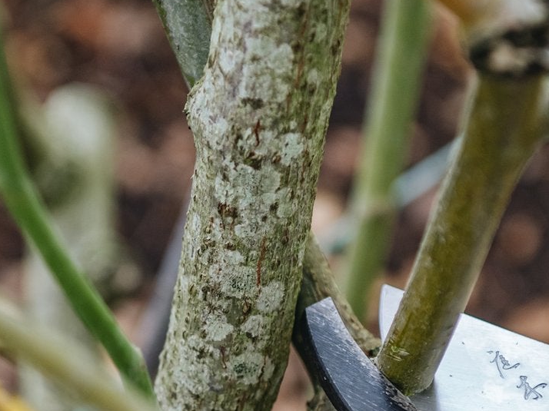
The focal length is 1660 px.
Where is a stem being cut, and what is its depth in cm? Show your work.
Location: (465, 223)
Opposite edges: (399, 386), (520, 81)
Span in the image = sqrt((520 - 399)**2 + (386 - 81)**2) = 328 px
Real span ~ 9.6 cm
Depth = focal length * real span / span in the image = 1660 * 9.6 / 328 = 48.6 cm
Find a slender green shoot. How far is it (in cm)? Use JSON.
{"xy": [20, 181], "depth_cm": 46.5}
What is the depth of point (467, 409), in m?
0.63
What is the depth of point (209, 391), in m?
0.57
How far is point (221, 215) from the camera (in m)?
0.54
